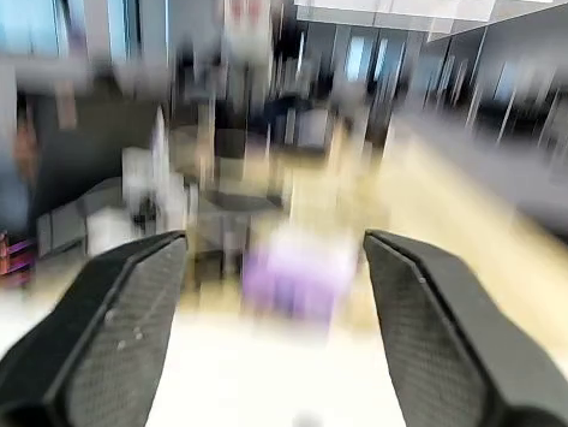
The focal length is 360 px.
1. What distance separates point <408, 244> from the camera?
From the viewpoint of this photo, point <408, 244> is 84 millimetres away.
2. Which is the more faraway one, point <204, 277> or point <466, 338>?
When point <204, 277> and point <466, 338> are compared by camera distance, the farther is point <204, 277>.
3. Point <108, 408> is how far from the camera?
From the viewpoint of this photo, point <108, 408> is 61 millimetres away.
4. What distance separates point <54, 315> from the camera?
The camera is separated from point <54, 315> by 62 millimetres.
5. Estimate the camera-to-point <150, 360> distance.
From the lens, point <150, 360> is about 79 millimetres away.
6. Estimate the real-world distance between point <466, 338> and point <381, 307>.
The 3D distance between point <466, 338> and point <381, 307> comes to 33 millimetres.
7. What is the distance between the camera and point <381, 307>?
In this image, the depth of point <381, 307> is roughly 91 millimetres.
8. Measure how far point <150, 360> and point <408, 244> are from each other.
The distance separating point <150, 360> and point <408, 244> is roughly 63 millimetres.
